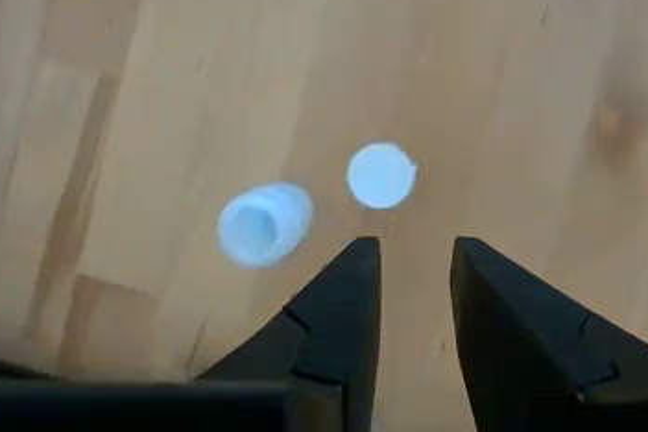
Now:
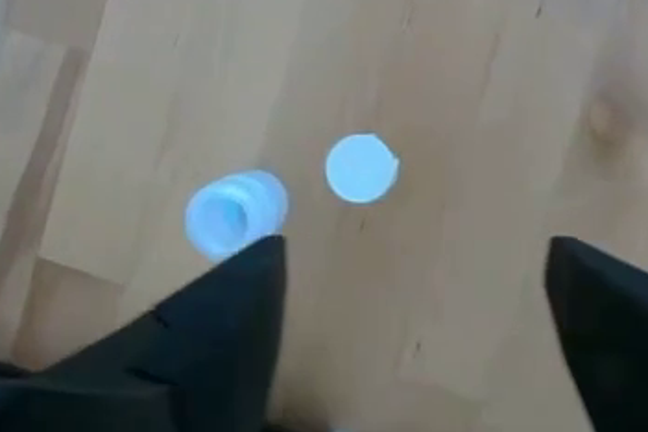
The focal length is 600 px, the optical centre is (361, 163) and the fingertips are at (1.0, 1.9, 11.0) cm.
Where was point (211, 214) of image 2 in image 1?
[242, 225]
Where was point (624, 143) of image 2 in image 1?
[634, 142]
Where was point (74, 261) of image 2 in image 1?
[112, 276]
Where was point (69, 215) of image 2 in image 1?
[107, 232]
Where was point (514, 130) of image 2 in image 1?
[526, 135]
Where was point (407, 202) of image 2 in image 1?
[426, 205]
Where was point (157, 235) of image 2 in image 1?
[190, 247]
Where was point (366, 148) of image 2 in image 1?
[385, 157]
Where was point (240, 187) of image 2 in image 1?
[268, 198]
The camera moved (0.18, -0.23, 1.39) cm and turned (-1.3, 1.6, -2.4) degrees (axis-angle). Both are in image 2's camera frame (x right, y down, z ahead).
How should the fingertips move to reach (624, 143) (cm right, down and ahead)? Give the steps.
In image 1: (634, 142)
Lens distortion: small
Corrected for the turn = (634, 142) rotated by (1.3, -1.6, 2.4) degrees = (615, 140)
Shift in x = 615 - 624 = -9 px, too small to triangulate
Depth: about 28.9 cm
Right of the camera = (x - centre x) * depth / focal length = (624 - 361) * 28.9 / 600 = 12.7 cm
Down from the camera = (y - centre y) * depth / focal length = (143 - 163) * 28.9 / 600 = -1.0 cm
From the fingertips = (right, down, depth) - fingertips = (12.7, -1.0, 28.9) - (1.0, 1.9, 11.0) = (11.7, -2.9, 17.9) cm
Between the fingers? no
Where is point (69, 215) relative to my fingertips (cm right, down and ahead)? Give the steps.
In image 1: (107, 232)
Lens distortion: small, but the shift is too small to rely on once the turn is undone
Depth: about 30.2 cm
Right of the camera = (x - centre x) * depth / focal length = (69 - 361) * 30.2 / 600 = -14.7 cm
Down from the camera = (y - centre y) * depth / focal length = (215 - 163) * 30.2 / 600 = 2.6 cm
From the fingertips = (right, down, depth) - fingertips = (-14.7, 2.6, 30.2) - (1.0, 1.9, 11.0) = (-15.7, 0.7, 19.2) cm
Between the fingers? no
